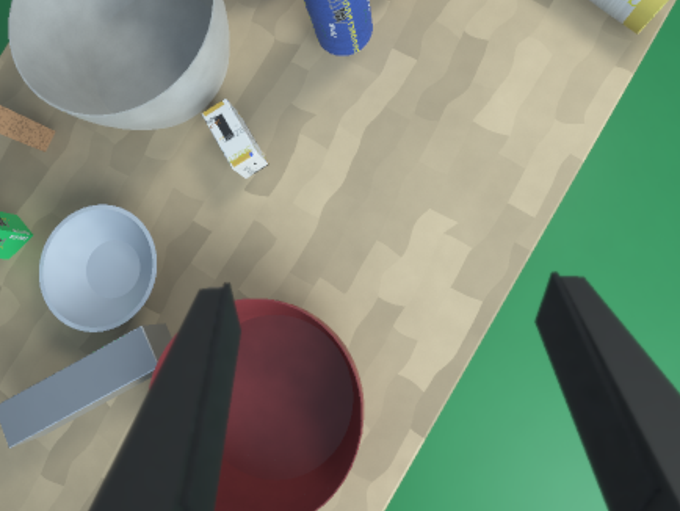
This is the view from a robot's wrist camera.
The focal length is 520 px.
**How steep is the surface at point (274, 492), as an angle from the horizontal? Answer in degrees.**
71°

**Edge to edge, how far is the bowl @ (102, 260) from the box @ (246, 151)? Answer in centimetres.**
9.3 cm

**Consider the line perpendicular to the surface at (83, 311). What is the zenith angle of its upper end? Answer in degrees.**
44°

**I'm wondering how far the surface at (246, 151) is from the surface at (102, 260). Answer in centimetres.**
17.6 cm

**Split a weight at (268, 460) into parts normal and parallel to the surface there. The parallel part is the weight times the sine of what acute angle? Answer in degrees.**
0°

